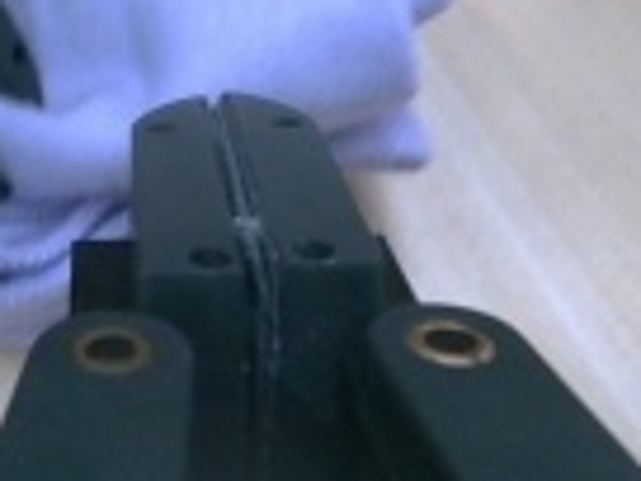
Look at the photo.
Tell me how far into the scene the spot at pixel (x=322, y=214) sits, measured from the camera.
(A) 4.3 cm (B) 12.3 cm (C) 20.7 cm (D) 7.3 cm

(D) 7.3 cm

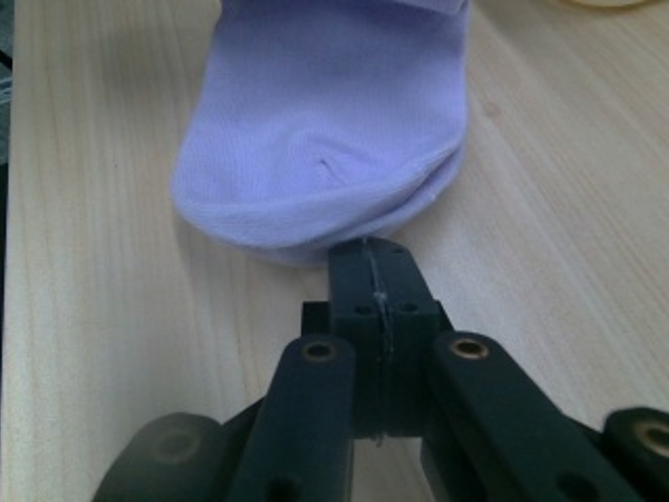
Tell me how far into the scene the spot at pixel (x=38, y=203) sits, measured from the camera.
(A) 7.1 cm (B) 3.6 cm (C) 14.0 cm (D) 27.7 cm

(C) 14.0 cm

